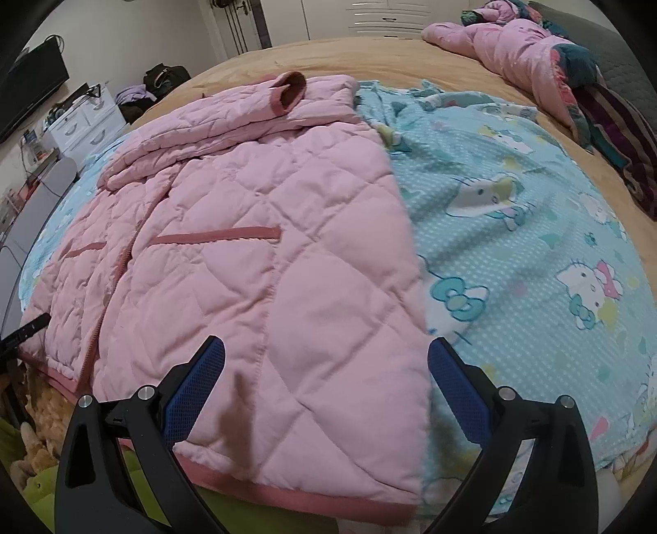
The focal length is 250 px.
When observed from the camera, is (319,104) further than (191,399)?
Yes

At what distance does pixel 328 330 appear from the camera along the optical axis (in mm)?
124

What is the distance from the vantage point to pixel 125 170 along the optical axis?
11.89 inches

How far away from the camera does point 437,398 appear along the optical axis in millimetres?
119

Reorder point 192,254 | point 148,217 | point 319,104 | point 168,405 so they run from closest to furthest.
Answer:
point 168,405 < point 192,254 < point 148,217 < point 319,104

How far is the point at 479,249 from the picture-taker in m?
0.18

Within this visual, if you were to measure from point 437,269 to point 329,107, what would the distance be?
0.818ft

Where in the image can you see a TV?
[33,90]

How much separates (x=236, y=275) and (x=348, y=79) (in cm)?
37.9

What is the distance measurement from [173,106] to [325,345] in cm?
99.0

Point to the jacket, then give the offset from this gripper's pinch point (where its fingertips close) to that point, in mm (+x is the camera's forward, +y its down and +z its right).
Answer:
(342, 260), offset (21, -42, 8)

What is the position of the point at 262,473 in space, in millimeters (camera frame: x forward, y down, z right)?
(94, 102, -33)

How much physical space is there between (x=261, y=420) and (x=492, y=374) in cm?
13.8

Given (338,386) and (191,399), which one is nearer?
(191,399)

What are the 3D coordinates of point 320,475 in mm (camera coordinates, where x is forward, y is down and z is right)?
(85, 91, -3)

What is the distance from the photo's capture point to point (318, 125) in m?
0.28

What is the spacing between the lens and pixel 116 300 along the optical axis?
171 mm

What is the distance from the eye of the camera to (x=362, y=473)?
81 millimetres

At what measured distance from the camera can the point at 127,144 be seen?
350 mm
